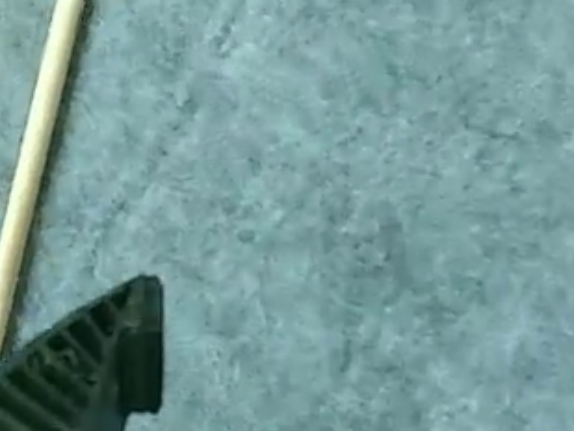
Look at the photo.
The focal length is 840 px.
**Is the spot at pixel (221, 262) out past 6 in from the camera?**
Yes.

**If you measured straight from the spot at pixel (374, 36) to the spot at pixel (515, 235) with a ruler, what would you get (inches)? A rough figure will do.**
~2 in.

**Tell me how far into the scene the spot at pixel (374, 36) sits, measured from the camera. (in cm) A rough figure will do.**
~19 cm.

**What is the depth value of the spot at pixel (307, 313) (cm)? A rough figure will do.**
~19 cm.

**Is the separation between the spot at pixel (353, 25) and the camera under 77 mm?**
No.

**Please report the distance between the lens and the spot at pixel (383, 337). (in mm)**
~189 mm.

